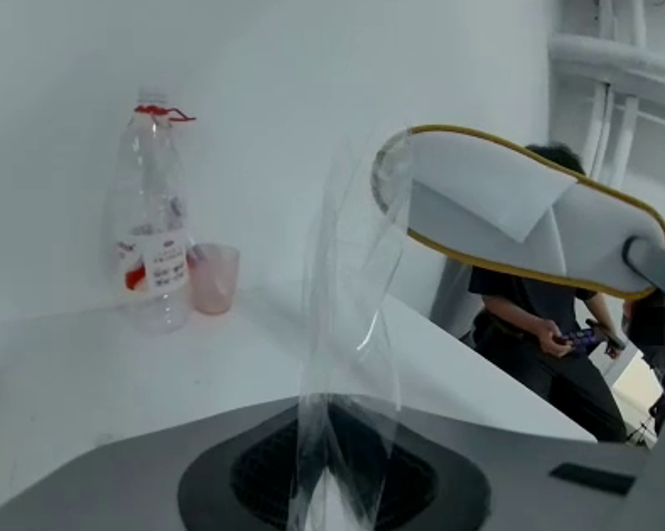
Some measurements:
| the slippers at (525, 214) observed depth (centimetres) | 17 |
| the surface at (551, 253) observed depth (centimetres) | 16 |
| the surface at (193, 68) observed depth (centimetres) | 26 |
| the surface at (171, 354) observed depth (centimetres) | 29 |
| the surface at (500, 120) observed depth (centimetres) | 85 |
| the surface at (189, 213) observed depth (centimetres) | 35 |
